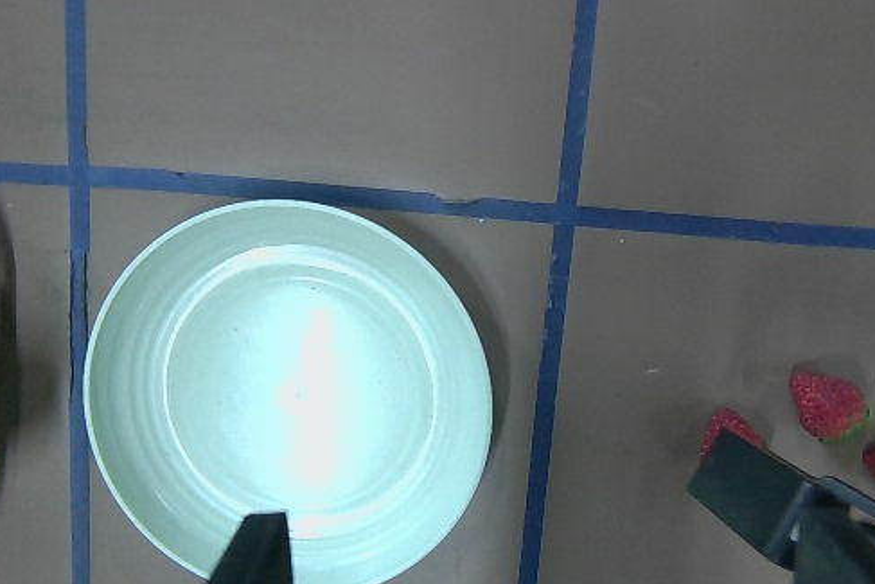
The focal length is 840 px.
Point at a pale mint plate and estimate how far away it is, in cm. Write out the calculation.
Pixel: (284, 360)
Endpoints: (88, 351), (487, 441)
Span in the image = √((487 − 88)² + (441 − 351)²) = 409 px
Physical span ≈ 19.5 cm
Distance = focal length × physical span / span in the image = 840 × 19.5 / 409 = 40.0 cm
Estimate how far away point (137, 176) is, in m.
0.407
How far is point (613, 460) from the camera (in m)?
0.427
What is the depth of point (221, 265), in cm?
40.3
